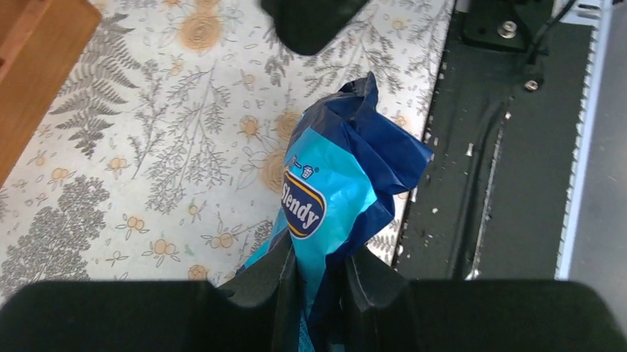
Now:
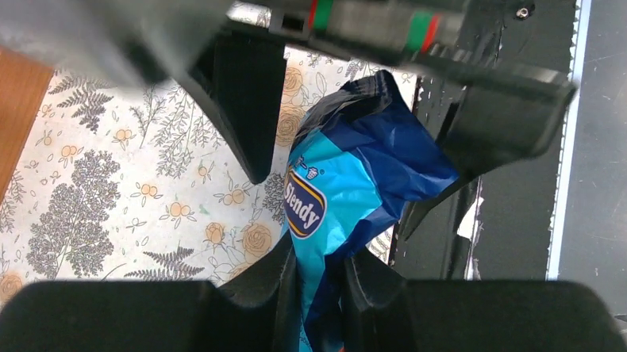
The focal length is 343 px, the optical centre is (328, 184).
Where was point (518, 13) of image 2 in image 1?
[527, 85]
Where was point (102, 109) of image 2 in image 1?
[100, 135]
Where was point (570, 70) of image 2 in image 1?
[576, 147]
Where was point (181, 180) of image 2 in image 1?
[170, 216]
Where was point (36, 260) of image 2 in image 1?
[6, 285]
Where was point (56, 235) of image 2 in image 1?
[32, 261]
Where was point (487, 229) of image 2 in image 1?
hidden
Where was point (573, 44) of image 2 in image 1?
[580, 121]
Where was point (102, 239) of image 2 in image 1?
[80, 269]
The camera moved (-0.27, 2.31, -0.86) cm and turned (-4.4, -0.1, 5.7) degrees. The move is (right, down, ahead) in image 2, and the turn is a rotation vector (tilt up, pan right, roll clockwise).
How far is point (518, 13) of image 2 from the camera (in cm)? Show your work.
In image 1: (527, 85)
Lens distortion: small
Corrected for the turn = (527, 85) rotated by (4.4, 0.1, -5.7) degrees = (521, 36)
Disparity in y = 36 - 13 = 23 px
Pixels from centre = 36 - 184 = -148 px
Depth = (focal length * move down - pixels from centre * move ahead) / disparity = (343 * 2.31 - (-148) * (-0.86)) / 23 = (792.33 - 127.28) / 23 = 665.05 / 23 = 28.9 cm
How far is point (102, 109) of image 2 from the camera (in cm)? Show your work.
In image 1: (100, 135)
Lens distortion: small
Corrected for the turn = (100, 135) rotated by (4.4, 0.1, -5.7) degrees = (93, 131)
Disparity in y = 131 - 109 = 22 px
Pixels from centre = 131 - 184 = -53 px
Depth = (focal length * move down - pixels from centre * move ahead) / disparity = (343 * 2.31 - (-53) * (-0.86)) / 22 = (792.33 - 45.58) / 22 = 746.75 / 22 = 33.9 cm
